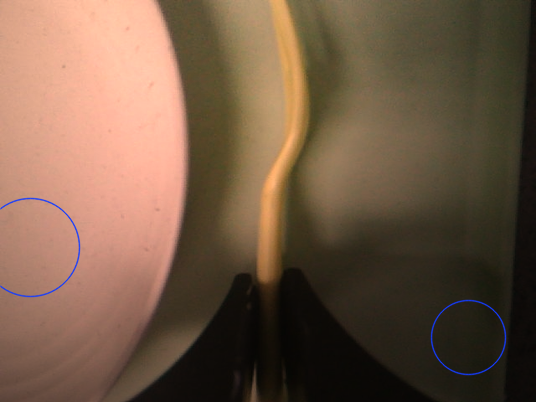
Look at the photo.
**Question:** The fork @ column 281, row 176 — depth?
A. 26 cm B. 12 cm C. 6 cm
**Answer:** B. 12 cm

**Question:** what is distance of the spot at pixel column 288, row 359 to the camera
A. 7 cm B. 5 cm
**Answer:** A. 7 cm

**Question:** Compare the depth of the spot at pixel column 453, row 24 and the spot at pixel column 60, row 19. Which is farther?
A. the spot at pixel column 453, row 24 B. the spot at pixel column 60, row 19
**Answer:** B. the spot at pixel column 60, row 19

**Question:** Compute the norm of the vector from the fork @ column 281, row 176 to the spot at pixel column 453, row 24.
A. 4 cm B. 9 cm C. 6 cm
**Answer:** C. 6 cm

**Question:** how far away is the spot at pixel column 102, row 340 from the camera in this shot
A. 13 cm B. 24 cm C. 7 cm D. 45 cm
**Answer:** A. 13 cm

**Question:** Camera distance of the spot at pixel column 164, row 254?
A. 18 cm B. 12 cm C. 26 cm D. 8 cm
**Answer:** B. 12 cm

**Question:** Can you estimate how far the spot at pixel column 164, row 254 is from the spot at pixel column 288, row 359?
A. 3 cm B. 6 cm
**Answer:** B. 6 cm

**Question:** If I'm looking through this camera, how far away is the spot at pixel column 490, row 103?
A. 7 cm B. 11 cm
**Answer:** B. 11 cm

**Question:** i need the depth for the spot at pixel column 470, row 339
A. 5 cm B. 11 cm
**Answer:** B. 11 cm

